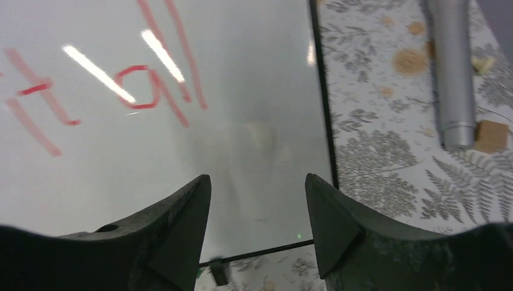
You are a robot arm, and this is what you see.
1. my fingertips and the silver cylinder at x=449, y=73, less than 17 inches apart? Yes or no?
Yes
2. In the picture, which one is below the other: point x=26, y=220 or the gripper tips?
Point x=26, y=220
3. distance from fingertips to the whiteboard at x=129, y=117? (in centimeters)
10 centimeters
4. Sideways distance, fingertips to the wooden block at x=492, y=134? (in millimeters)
241 millimeters right
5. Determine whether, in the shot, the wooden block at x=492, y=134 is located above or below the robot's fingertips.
Above
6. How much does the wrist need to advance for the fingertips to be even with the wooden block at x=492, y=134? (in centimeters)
10 centimeters
